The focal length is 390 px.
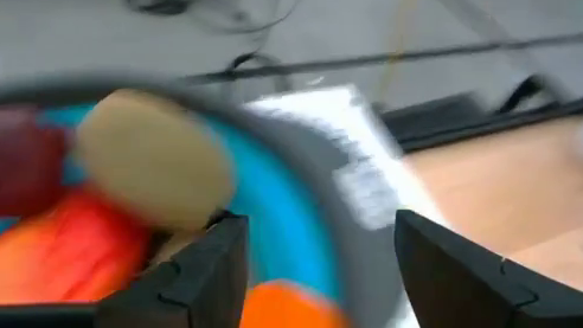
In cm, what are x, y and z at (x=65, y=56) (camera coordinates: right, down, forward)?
(-102.5, -48.9, 170.0)

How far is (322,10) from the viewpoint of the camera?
2426mm

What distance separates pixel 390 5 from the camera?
265.8 centimetres

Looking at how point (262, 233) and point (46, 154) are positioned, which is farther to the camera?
point (262, 233)

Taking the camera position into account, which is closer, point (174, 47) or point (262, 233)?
point (262, 233)

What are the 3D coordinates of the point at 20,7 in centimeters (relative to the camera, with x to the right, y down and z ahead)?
(-134.8, -77.8, 184.9)

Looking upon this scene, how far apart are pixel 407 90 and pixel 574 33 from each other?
6.230ft

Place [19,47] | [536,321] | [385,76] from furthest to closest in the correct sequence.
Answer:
1. [385,76]
2. [19,47]
3. [536,321]

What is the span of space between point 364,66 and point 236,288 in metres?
2.149

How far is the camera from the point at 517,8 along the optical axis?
303.6 centimetres

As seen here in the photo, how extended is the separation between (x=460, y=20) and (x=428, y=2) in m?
0.269

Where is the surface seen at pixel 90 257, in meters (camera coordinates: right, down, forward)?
(-0.081, 0.038, 0.152)

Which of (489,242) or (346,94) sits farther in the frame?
(489,242)

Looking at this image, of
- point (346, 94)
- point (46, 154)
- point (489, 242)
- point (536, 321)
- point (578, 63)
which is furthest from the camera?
point (578, 63)

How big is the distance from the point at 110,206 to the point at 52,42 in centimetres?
197.0

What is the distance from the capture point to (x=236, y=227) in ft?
0.304

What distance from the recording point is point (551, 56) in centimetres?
263.6

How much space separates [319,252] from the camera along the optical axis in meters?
0.160

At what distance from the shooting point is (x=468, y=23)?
271.7cm

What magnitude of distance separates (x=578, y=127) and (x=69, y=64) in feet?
6.026

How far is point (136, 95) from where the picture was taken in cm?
17.0

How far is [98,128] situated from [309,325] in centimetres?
11.0

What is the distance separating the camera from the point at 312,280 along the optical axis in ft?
0.516
